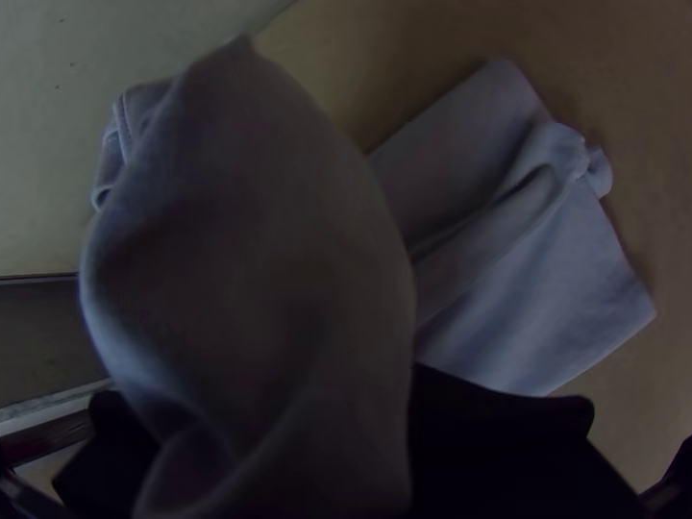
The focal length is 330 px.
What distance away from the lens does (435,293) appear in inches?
7.62

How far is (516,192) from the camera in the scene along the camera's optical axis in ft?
0.57

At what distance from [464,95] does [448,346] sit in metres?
0.17

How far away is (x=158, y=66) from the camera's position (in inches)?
9.85

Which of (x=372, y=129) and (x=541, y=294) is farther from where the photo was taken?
(x=372, y=129)

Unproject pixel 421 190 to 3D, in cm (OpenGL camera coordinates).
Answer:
(4.7, 4.3, -20.1)

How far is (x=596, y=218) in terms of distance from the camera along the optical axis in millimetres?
167

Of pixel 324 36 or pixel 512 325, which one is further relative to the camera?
pixel 324 36

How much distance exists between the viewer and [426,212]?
0.20 metres

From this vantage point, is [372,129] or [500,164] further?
[372,129]

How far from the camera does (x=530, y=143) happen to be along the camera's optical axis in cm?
16.8

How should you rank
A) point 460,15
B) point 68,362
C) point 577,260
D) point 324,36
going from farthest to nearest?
1. point 68,362
2. point 324,36
3. point 460,15
4. point 577,260

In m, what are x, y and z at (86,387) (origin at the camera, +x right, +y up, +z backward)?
(-0.477, -0.235, -0.436)

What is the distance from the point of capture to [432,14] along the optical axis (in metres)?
0.21

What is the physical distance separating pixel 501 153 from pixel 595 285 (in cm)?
10.6

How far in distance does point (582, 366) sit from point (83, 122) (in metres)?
0.50

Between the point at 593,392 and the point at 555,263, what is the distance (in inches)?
3.90

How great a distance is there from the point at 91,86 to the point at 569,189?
406 mm

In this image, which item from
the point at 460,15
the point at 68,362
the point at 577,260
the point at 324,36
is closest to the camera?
the point at 577,260

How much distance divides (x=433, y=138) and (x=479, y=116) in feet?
0.11

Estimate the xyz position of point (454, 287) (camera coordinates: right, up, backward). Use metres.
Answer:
(0.064, -0.017, -0.189)

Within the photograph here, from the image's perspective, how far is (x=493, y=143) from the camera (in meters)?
0.18

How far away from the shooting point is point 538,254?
178mm
